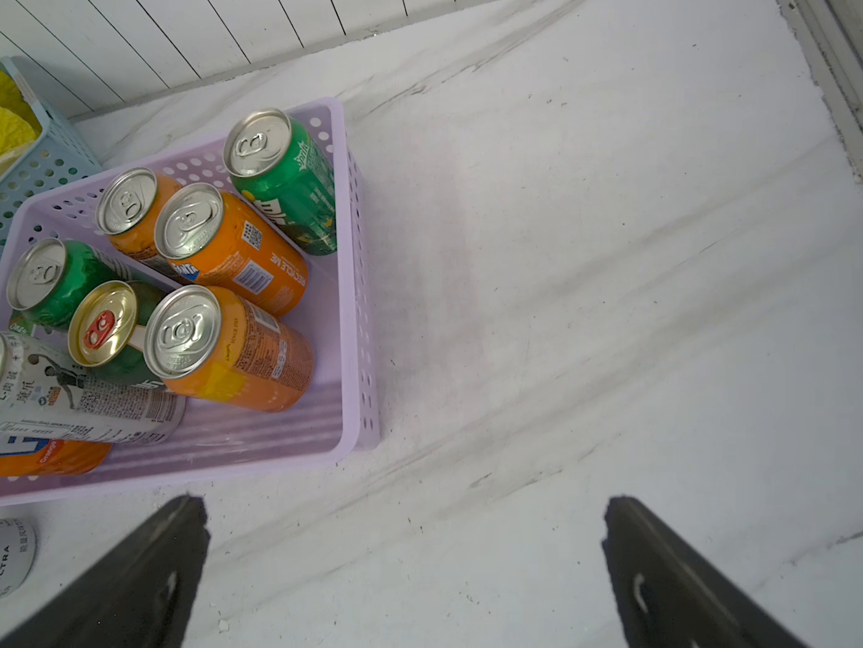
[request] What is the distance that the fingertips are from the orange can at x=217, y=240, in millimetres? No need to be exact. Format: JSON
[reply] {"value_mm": 230}
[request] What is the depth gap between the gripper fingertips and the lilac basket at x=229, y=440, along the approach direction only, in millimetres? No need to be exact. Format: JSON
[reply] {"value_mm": 188}
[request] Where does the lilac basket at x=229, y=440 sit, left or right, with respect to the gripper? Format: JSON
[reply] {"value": "left"}
